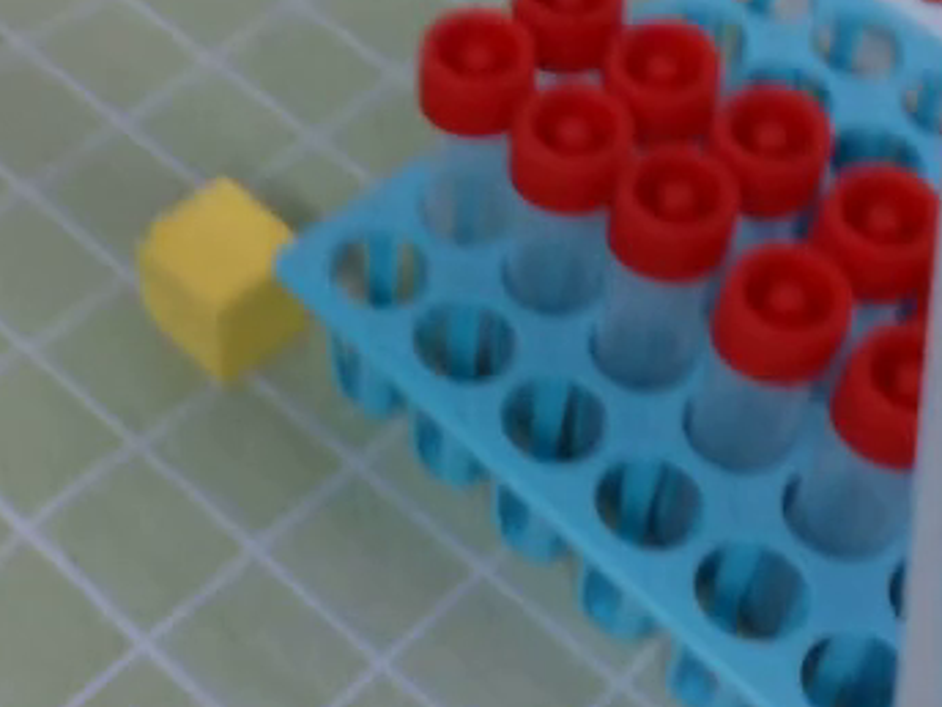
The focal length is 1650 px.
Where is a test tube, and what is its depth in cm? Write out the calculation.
Pixel: (675, 209)
Edge pixels: (626, 385), (692, 147)
Size in the image = sqrt((692 - 626)^2 + (385 - 147)^2) = 247 px
Actual size ≈ 5.8 cm
Distance from the camera = focal length * actual size / size in the image = 1650 * 5.8 / 247 = 38.7 cm
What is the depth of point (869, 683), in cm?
37.9
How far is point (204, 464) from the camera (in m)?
0.452
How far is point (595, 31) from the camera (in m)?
0.411
